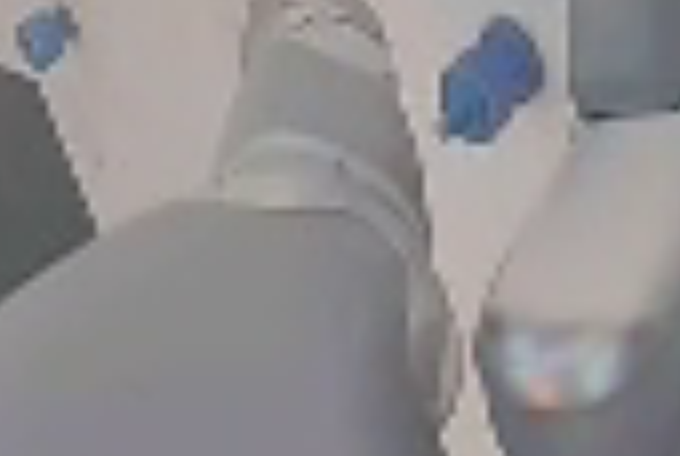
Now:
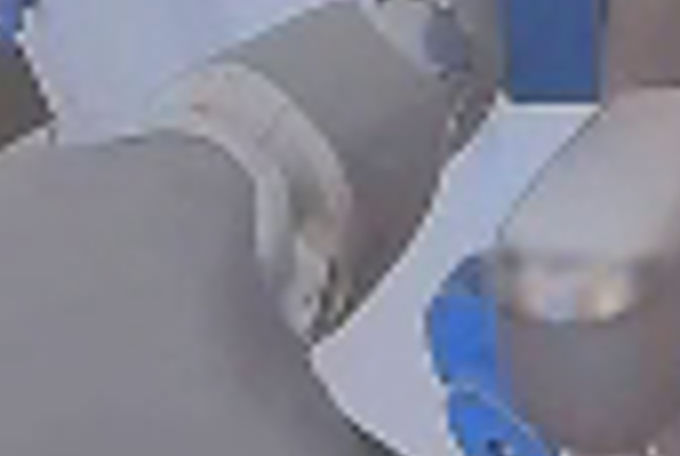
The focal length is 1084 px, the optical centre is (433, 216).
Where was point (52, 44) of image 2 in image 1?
[88, 81]
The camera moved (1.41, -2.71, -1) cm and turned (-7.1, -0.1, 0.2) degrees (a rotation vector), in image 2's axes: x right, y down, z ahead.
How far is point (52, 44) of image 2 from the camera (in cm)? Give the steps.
Same point in image 1: (88, 81)
Lens distortion: too large to triangulate
Depth ≈ 30.1 cm
